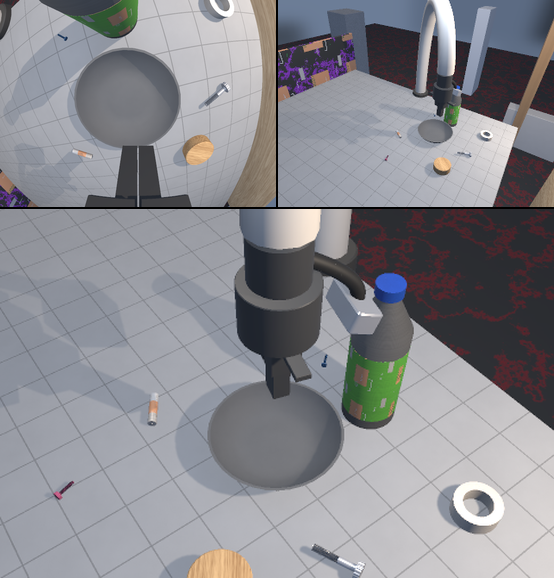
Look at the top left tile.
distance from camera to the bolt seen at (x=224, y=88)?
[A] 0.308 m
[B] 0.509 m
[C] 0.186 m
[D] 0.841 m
[C]

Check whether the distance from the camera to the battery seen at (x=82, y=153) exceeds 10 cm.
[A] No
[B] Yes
[B]

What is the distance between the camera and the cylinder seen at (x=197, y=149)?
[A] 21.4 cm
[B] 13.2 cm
[A]

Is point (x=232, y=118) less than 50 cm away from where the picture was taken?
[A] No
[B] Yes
[B]

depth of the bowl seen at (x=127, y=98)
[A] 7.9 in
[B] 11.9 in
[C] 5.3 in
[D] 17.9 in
[A]

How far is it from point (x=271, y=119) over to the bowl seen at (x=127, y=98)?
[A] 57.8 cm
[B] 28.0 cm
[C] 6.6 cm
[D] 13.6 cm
[A]

